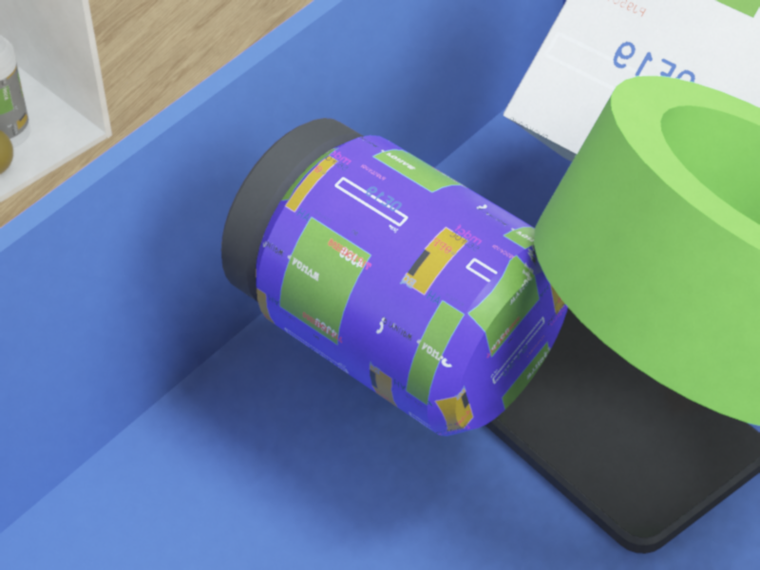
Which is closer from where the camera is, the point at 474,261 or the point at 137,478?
the point at 474,261

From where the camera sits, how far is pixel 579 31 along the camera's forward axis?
0.62 m

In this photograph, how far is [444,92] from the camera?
0.72 m

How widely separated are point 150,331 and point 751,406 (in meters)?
0.23

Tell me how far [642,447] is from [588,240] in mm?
151

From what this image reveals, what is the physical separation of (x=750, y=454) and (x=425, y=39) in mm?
199

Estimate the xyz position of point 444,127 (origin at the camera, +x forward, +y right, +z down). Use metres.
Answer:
(0.733, 0.026, -0.064)

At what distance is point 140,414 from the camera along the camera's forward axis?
2.149 feet

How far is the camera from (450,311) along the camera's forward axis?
52.4 cm

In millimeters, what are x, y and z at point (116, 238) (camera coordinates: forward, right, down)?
(593, -87, -15)

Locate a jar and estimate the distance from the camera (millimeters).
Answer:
[392,274], 534 millimeters

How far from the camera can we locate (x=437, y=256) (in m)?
0.53

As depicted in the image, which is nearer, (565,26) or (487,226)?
(487,226)

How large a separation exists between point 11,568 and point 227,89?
17.8 cm

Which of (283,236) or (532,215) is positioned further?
(532,215)

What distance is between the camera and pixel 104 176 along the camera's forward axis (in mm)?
572

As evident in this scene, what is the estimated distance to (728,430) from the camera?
0.63 meters

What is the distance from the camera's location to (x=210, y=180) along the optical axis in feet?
2.03
